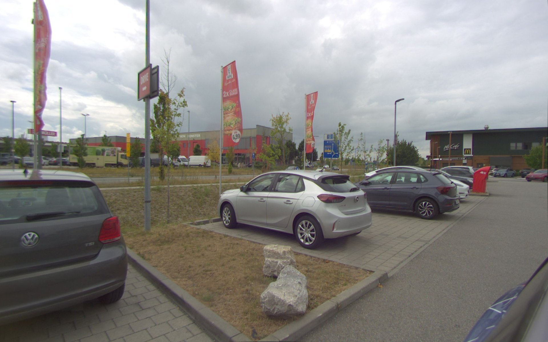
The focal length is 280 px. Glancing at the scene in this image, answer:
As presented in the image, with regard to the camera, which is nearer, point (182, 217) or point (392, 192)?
point (392, 192)

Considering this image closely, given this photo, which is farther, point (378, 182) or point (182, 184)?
point (182, 184)

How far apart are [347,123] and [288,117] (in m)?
7.06

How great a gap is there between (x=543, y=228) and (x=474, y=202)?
5.45 meters

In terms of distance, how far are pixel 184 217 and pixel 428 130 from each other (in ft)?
215

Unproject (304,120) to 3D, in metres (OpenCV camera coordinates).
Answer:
(2.46, -3.20, 20.12)

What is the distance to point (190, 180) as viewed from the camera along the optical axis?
69.6 ft

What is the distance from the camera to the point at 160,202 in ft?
46.5

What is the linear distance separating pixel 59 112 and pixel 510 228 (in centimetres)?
4660

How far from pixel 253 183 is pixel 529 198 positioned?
1419 centimetres

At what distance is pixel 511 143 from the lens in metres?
58.9

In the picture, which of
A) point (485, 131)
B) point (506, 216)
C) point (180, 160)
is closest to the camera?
point (506, 216)

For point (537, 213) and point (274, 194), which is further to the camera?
point (537, 213)

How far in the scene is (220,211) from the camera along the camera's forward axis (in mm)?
7412

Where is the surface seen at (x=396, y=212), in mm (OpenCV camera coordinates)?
(4241, 1441, 9530)

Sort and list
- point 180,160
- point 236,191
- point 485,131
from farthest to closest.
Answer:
point 485,131 → point 180,160 → point 236,191

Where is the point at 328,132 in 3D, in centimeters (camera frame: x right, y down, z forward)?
(854, -489, 4132)

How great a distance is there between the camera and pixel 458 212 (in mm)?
9446

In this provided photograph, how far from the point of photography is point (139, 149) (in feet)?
148

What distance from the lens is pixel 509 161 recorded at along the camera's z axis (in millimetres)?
58226

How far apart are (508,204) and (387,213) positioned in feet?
19.4

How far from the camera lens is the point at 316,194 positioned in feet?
17.4

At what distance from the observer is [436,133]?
65305 mm
